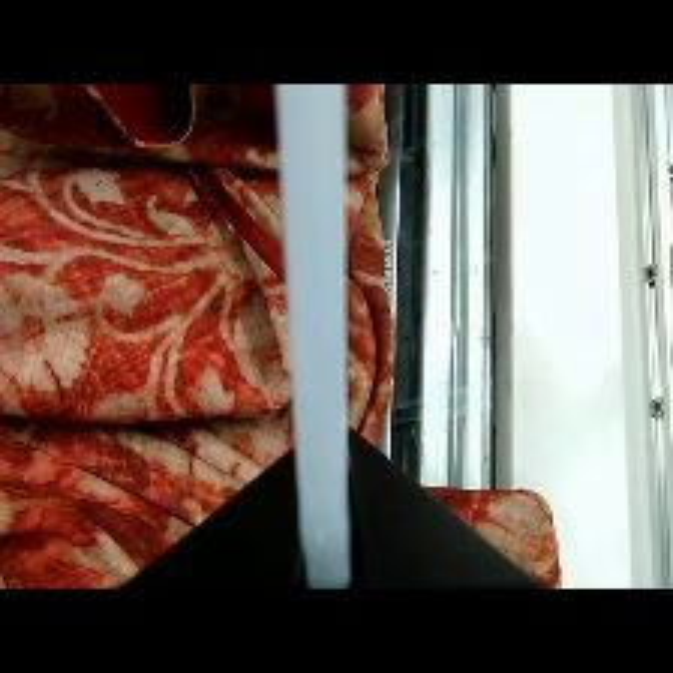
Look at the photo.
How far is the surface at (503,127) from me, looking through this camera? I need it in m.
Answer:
0.382 m
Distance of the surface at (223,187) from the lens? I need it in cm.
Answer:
29.2 cm
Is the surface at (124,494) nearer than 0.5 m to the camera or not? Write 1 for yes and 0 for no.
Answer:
1
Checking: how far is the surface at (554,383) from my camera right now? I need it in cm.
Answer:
35.1 cm
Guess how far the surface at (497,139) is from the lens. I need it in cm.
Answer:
38.0 cm
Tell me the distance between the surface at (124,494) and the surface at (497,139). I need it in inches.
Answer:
10.3 in
